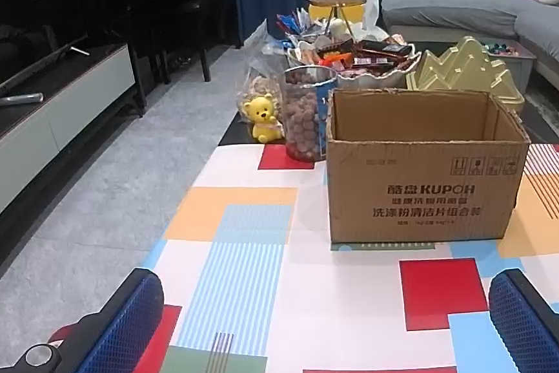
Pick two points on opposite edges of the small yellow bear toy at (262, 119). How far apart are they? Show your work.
Physical size ≈ 8.5 cm
Opposite edges: (256, 98), (270, 142)
Size in the image = √((270 − 256)² + (142 − 98)²) = 46 px
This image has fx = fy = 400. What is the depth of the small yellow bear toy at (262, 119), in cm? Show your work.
Distance = focal length × physical size / size in the image = 400 × 8.5 / 46 = 73.9 cm
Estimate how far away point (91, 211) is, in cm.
121.4
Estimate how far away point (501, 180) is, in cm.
42.9
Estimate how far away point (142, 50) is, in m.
2.006
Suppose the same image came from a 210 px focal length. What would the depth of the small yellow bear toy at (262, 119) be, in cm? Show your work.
Distance = focal length × physical size / size in the image = 210 × 8.5 / 46 = 38.8 cm
